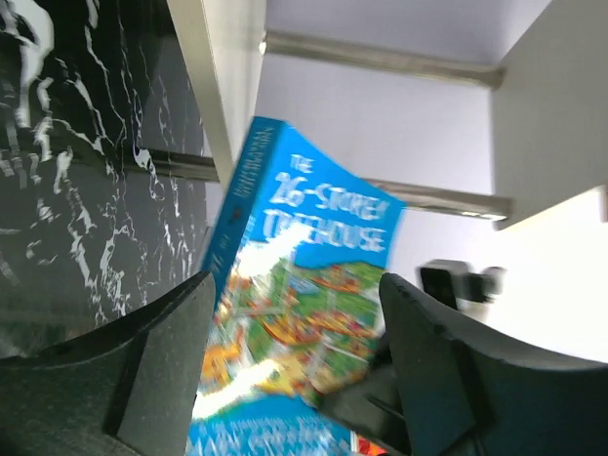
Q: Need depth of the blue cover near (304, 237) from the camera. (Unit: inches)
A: 8.7 in
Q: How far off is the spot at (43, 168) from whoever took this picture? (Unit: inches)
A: 6.7 in
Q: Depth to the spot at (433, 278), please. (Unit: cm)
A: 33.4 cm
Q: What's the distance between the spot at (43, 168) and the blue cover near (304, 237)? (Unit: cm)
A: 13.2 cm
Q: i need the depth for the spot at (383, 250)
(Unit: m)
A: 0.255 m
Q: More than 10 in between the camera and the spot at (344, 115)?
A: yes
